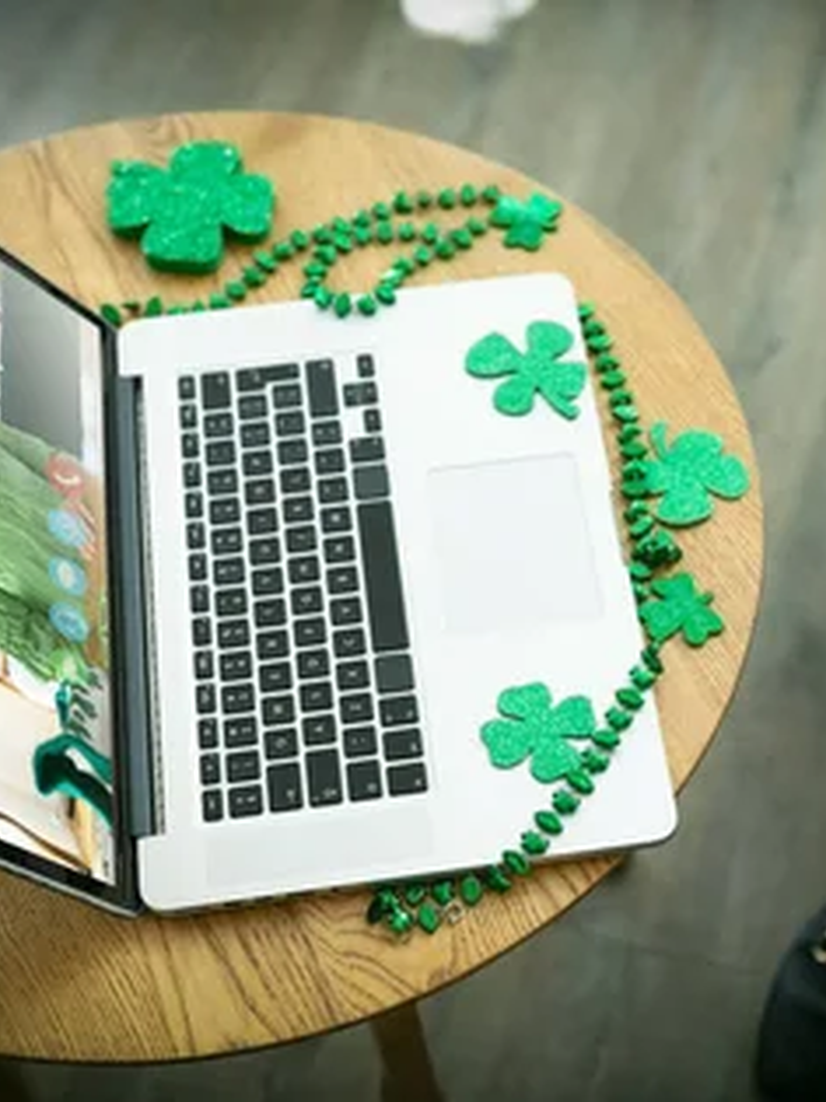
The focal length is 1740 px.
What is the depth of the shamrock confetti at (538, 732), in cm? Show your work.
Opposite edges: (481, 725), (580, 760)
Real size: about 6.4 cm
Size in the image = sqrt((580 - 481)^2 + (760 - 725)^2) = 105 px
Distance from the camera = focal length * real size / size in the image = 1740 * 6.4 / 105 = 106.1 cm
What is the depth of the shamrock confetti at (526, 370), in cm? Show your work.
Opposite edges: (464, 368), (588, 368)
Real size: about 8.5 cm
Size in the image = 588 - 464 = 124 px
Distance from the camera = focal length * real size / size in the image = 1740 * 8.5 / 124 = 119.3 cm
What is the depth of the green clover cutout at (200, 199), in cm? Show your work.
Opposite edges: (104, 202), (275, 202)
Real size: about 12.5 cm
Size in the image = 275 - 104 = 171 px
Distance from the camera = focal length * real size / size in the image = 1740 * 12.5 / 171 = 127.2 cm
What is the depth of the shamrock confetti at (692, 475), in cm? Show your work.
Opposite edges: (694, 427), (694, 527)
Real size: about 6.7 cm
Size in the image = 527 - 427 = 100 px
Distance from the camera = focal length * real size / size in the image = 1740 * 6.7 / 100 = 116.6 cm
